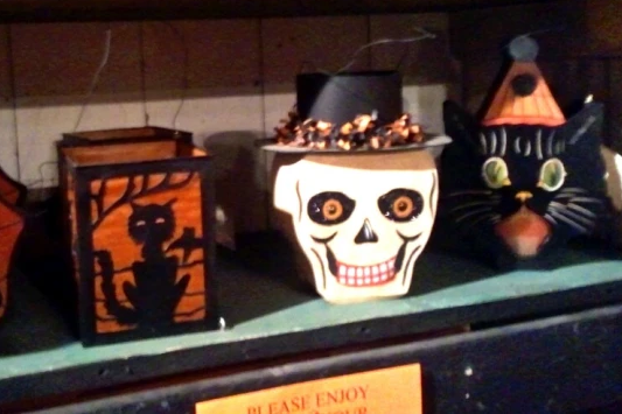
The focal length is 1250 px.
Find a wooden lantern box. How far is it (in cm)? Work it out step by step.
Location: (140, 232)
Edges: (126, 130), (152, 335)
Size in pixels = sqrt((152 - 126)^2 + (335 - 130)^2) = 207 px
Actual size: about 19.7 cm
Depth = focal length * actual size / size in pixels = 1250 * 19.7 / 207 = 119.0 cm
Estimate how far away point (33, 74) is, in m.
1.466
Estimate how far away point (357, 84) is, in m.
1.269
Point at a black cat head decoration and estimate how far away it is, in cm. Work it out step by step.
Location: (522, 170)
Edges: (505, 266), (536, 44)
Size in pixels = sqrt((536 - 505)^2 + (266 - 44)^2) = 224 px
Actual size: about 24.2 cm
Depth = focal length * actual size / size in pixels = 1250 * 24.2 / 224 = 135.0 cm
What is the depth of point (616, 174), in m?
1.442
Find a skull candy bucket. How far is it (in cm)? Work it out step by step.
Location: (358, 216)
Edges: (278, 148), (414, 264)
Size in pixels = sqrt((414 - 278)^2 + (264 - 148)^2) = 179 px
Actual size: about 18.0 cm
Depth = focal length * actual size / size in pixels = 1250 * 18.0 / 179 = 125.7 cm
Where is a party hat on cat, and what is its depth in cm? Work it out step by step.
Location: (523, 91)
Edges: (523, 35), (523, 124)
Size in pixels = 124 - 35 = 89 px
Actual size: about 9.7 cm
Depth = focal length * actual size / size in pixels = 1250 * 9.7 / 89 = 136.2 cm
